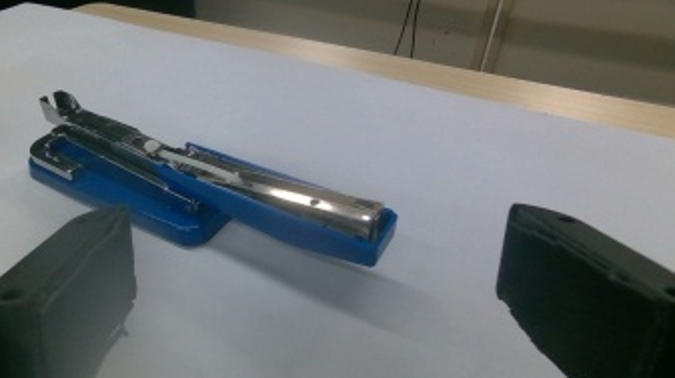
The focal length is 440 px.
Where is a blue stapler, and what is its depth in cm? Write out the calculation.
Location: (189, 189)
Opposite edges: (189, 245), (222, 153)
Span in the image = √((222 − 189)² + (245 − 153)²) = 98 px
Physical span ≈ 4.7 cm
Depth = focal length × physical span ÷ span in the image = 440 × 4.7 ÷ 98 = 21.1 cm
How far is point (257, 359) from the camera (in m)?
0.164
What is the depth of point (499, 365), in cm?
15.9
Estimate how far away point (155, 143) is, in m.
0.221
